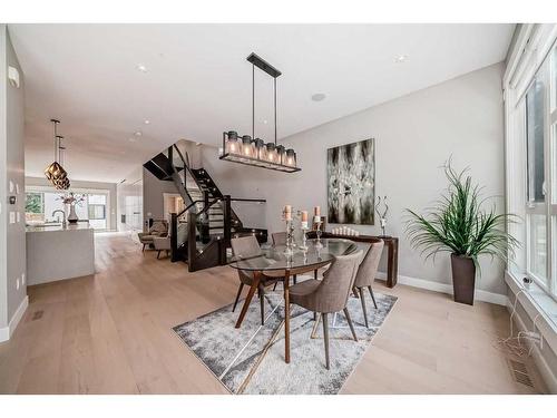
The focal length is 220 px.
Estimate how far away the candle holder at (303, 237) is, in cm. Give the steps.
Edges: (303, 223), (303, 251)
Real span ≈ 35.8 cm
Span in the image = 251 - 223 = 28 px
Depth = focal length × real span / span in the image = 220 × 35.8 / 28 = 281.3 cm
